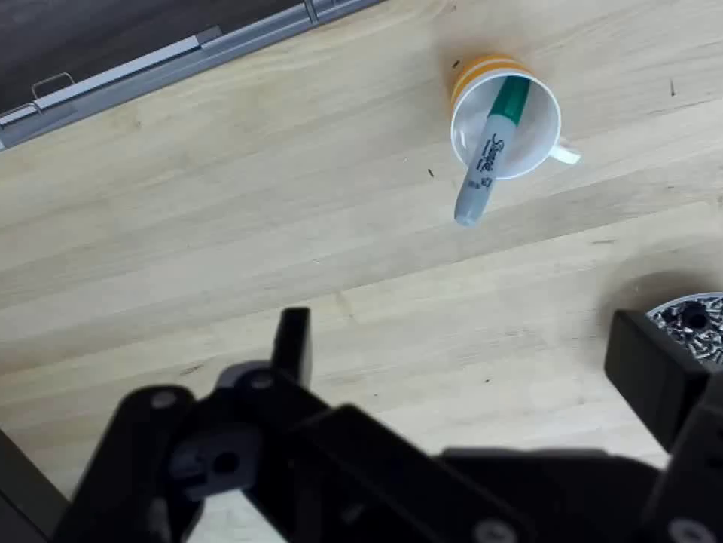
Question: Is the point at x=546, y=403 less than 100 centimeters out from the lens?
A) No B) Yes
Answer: B

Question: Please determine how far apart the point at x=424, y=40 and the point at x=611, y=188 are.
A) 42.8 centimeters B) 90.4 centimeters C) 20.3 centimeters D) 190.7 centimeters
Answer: C

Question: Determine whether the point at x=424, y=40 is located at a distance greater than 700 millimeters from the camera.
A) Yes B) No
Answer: B

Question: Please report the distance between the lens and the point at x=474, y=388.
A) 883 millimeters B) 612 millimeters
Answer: B

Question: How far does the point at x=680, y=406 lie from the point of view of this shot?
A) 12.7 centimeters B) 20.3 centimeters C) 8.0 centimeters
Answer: A

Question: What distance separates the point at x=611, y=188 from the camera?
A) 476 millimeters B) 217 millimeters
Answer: A

